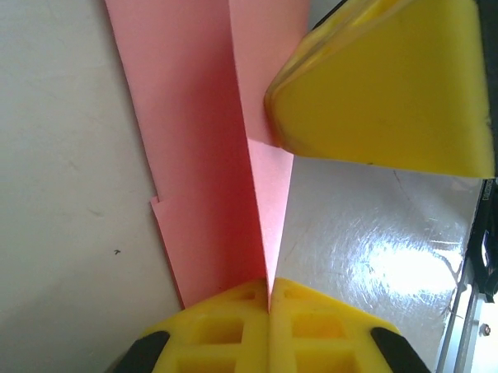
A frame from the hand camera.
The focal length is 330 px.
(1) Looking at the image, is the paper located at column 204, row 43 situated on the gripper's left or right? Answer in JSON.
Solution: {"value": "left"}
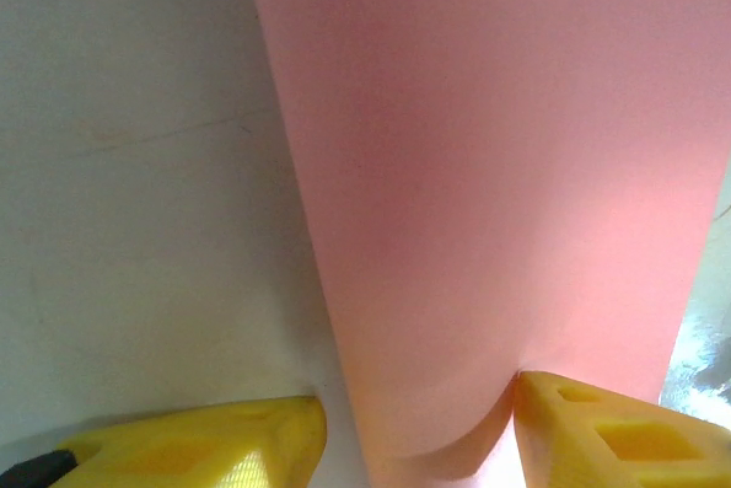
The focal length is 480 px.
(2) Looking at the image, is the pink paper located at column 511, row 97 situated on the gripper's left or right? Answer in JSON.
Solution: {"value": "right"}
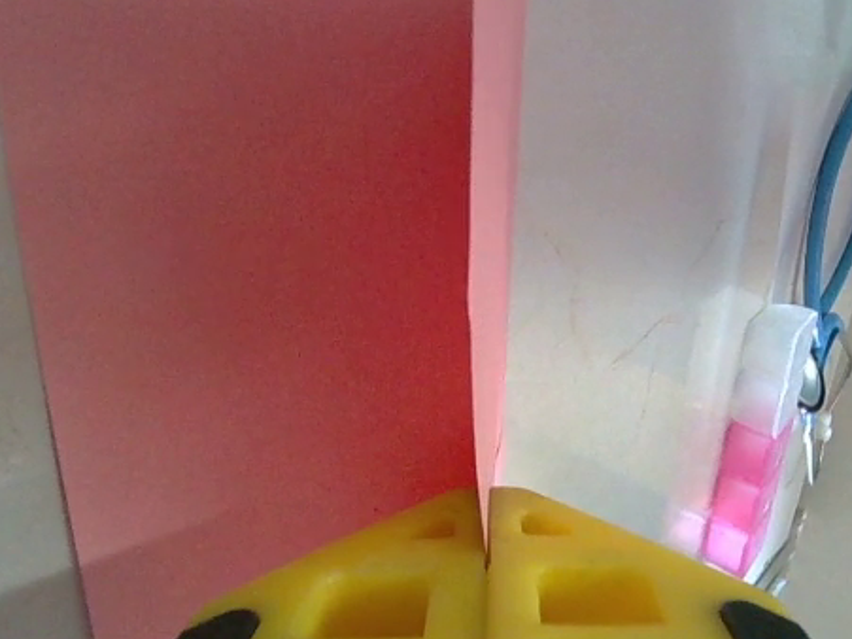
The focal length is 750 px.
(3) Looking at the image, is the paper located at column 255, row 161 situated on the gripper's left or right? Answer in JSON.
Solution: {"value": "left"}
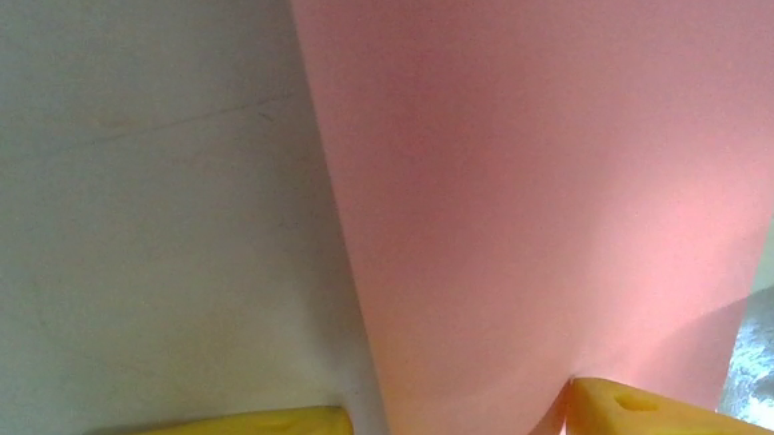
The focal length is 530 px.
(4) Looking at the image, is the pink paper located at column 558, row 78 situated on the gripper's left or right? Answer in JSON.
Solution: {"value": "right"}
